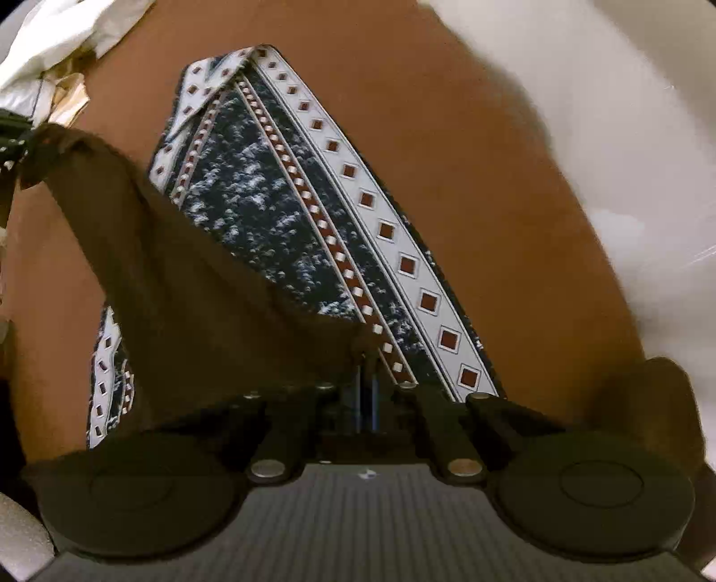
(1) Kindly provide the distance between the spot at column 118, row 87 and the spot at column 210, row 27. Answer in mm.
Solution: 138
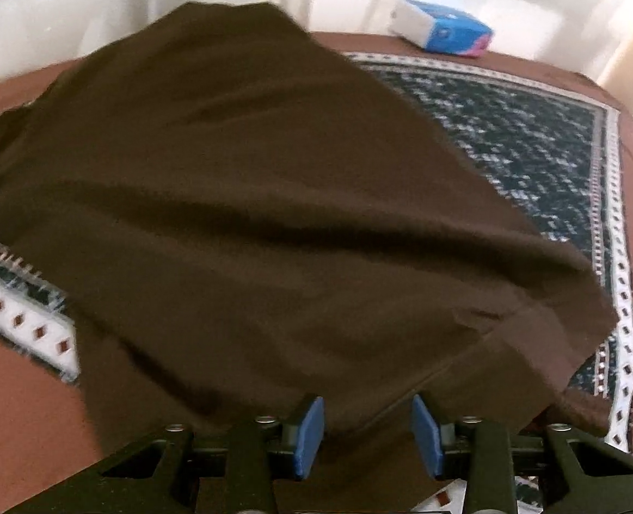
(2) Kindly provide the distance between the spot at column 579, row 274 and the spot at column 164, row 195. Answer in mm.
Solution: 317
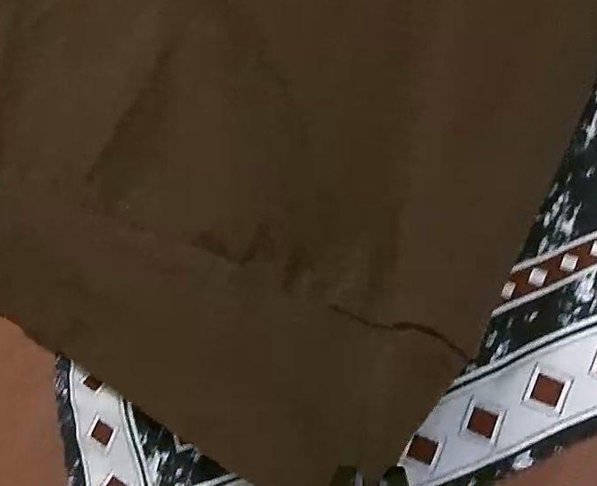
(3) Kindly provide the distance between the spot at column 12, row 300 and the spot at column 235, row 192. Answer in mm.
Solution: 95
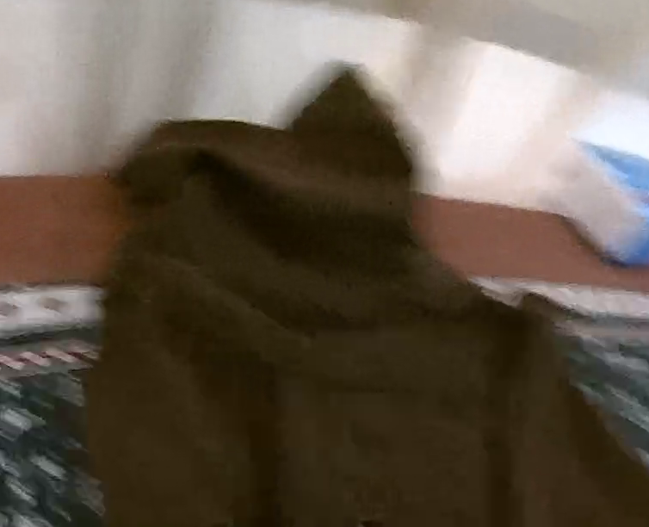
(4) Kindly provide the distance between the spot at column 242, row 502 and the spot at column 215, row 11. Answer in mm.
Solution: 246
